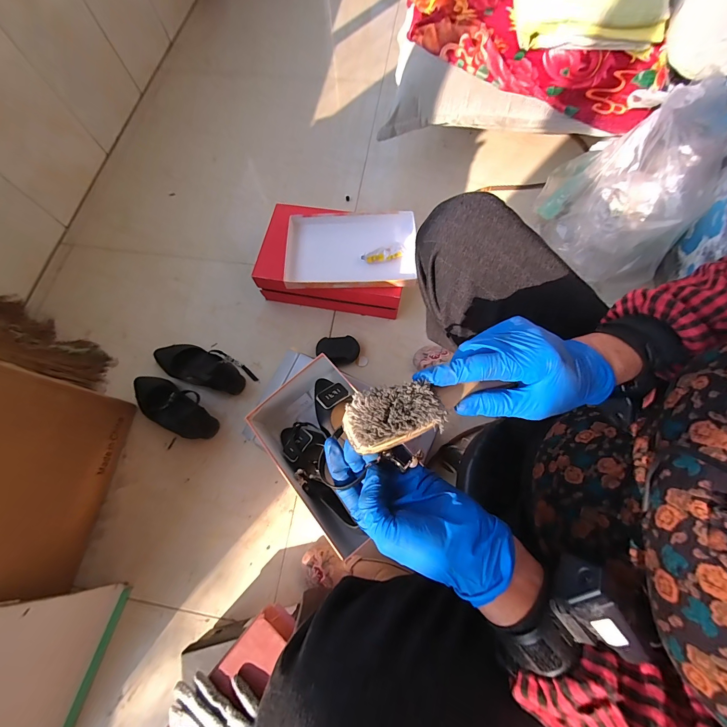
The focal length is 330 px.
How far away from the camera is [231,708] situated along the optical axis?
1.359 feet

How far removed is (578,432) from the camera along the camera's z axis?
1.144 feet

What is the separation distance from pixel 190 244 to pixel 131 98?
615mm

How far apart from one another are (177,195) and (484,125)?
846 millimetres

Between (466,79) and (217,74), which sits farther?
(217,74)

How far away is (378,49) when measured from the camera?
1.173 meters

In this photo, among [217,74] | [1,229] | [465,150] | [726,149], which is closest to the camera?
[726,149]

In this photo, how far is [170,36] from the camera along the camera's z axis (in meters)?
1.134

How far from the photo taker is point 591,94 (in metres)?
0.672

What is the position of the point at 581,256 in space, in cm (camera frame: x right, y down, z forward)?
(48.4, -23.8, 73.2)

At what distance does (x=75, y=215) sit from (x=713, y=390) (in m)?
1.355

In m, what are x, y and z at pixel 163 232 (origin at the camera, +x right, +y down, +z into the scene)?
(-0.556, -0.362, 0.916)

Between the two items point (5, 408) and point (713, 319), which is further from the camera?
point (5, 408)

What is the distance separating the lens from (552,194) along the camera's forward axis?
0.777 metres

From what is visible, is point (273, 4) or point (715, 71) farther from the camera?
point (273, 4)

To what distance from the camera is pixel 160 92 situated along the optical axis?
110.7 cm

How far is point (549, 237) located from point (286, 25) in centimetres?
125.7

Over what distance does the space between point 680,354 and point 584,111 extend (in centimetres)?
68.1

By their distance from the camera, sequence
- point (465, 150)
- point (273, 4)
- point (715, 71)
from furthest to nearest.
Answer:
point (273, 4) > point (465, 150) > point (715, 71)

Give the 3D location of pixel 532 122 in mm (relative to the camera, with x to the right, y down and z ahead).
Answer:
(378, -540, 739)

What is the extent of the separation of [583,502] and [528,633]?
0.459 feet

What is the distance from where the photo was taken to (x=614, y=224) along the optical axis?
0.675m

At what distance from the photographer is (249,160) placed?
98.4 centimetres
